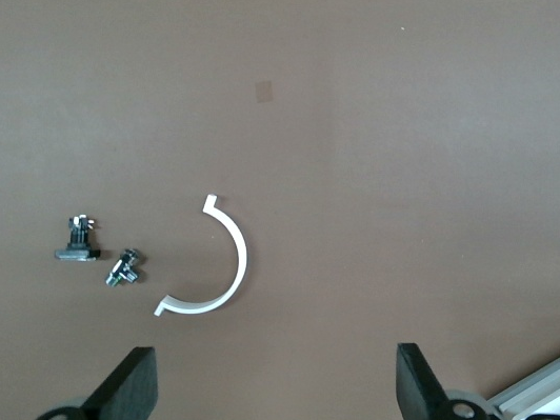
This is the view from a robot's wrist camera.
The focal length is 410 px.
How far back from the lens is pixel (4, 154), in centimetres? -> 62.5 centimetres
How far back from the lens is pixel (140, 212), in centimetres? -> 61.6 centimetres
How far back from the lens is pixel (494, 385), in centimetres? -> 59.5 centimetres
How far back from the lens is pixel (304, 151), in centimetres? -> 58.8 centimetres
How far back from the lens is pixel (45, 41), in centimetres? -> 60.4 centimetres
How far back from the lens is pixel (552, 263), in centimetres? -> 57.1 centimetres
